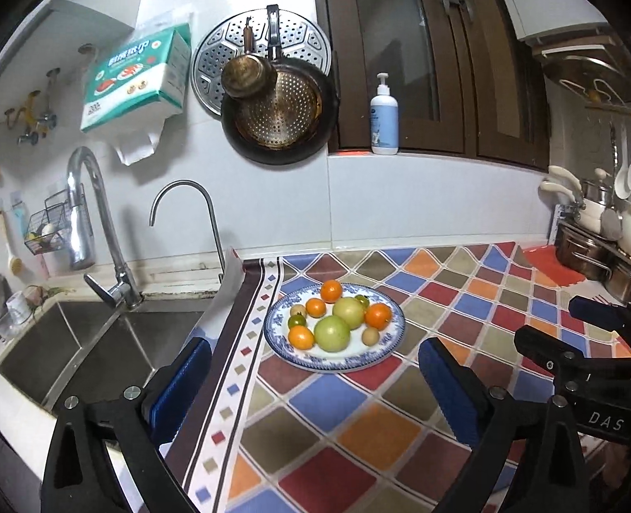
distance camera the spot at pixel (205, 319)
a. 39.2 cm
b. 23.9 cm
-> a. 39.2 cm
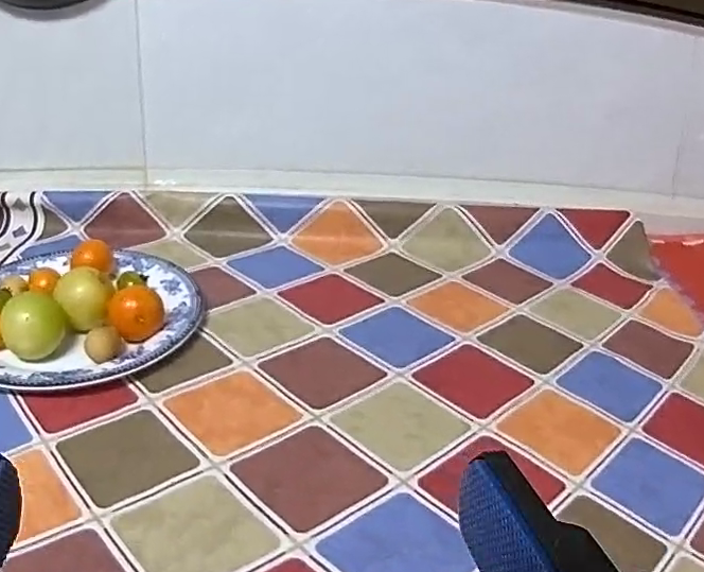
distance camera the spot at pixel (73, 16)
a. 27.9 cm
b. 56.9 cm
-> b. 56.9 cm
